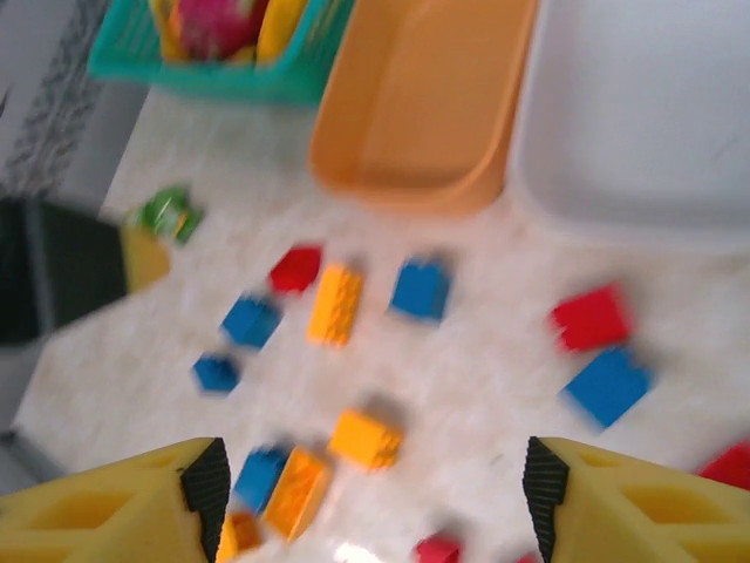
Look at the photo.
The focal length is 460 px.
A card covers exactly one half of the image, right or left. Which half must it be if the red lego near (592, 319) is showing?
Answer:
left
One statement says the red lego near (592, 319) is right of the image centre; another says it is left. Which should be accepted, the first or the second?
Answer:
the first
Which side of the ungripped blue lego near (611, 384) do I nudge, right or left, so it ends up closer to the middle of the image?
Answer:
right
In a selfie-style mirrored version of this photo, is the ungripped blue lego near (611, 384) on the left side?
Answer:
yes
